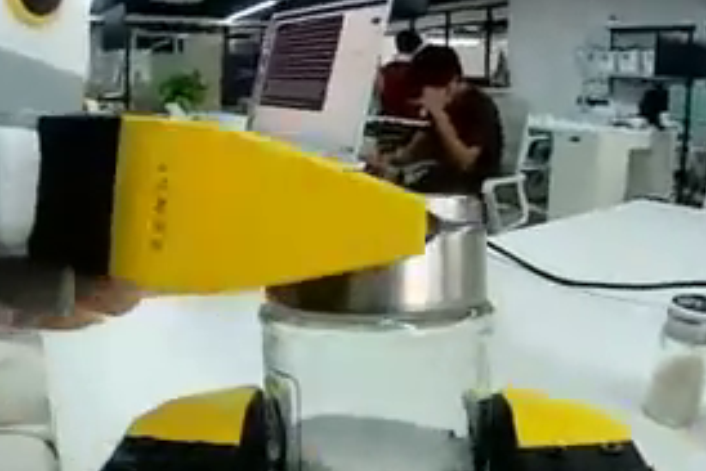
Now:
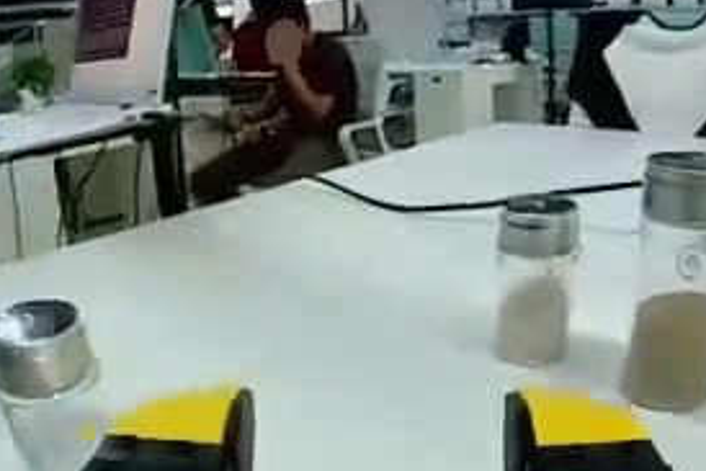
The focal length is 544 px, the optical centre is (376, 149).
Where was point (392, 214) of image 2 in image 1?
[557, 286]
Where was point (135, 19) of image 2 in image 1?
[333, 77]
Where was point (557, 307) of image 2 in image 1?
[696, 382]
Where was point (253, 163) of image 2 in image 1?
hidden
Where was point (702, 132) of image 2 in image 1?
out of view
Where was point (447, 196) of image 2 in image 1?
[603, 275]
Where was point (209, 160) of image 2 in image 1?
hidden
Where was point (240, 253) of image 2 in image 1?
hidden
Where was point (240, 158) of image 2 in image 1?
hidden
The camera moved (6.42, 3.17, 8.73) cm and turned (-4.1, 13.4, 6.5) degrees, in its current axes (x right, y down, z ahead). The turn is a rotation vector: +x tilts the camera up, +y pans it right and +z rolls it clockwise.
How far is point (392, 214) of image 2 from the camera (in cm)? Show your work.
Same point in image 1: (557, 286)
Lens distortion: too large to triangulate
Depth by eye ≈ 56.7 cm
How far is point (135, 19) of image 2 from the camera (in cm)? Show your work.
Same point in image 1: (333, 77)
Lens distortion: too large to triangulate
Depth by eye ≈ 66.3 cm
